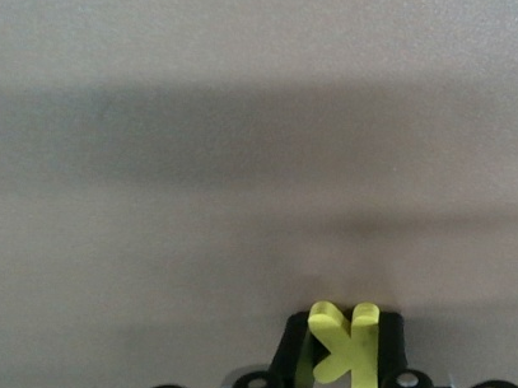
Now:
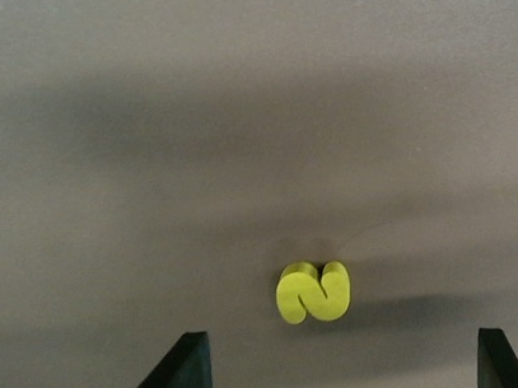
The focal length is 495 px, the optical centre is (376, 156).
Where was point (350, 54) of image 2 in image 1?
[511, 310]
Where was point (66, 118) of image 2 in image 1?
[228, 339]
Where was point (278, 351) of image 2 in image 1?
out of view
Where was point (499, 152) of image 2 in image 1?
out of view
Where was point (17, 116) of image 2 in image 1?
[182, 332]
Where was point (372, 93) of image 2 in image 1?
out of view
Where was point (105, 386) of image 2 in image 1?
out of view
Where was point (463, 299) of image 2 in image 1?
out of view
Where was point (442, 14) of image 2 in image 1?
out of view
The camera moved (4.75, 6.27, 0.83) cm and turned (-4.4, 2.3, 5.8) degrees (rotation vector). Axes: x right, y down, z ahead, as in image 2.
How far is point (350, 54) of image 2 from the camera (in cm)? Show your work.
Same point in image 1: (511, 310)
Lens distortion: small
Corrected for the turn = (511, 310) rotated by (4.4, -2.3, -5.8) degrees = (500, 255)
Shift in y = 255 - 54 = 201 px
Pixels from centre = 255 - 156 = 99 px
Depth = (focal length * move down - pixels from centre * move ahead) / shift = (495 * 6.27 - 99 * 0.83) / 201 = (3103.65 - 82.17) / 201 = 3021.48 / 201 = 15.0 cm
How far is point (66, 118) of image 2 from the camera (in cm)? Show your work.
Same point in image 1: (228, 339)
Lens distortion: small
Corrected for the turn = (228, 339) rotated by (4.4, -2.3, -5.8) degrees = (227, 314)
Shift in y = 314 - 118 = 196 px
Pixels from centre = 314 - 156 = 158 px
Depth = (focal length * move down - pixels from centre * move ahead) / shift = (495 * 6.27 - 158 * 0.83) / 196 = (3103.65 - 131.14) / 196 = 2972.51 / 196 = 15.2 cm
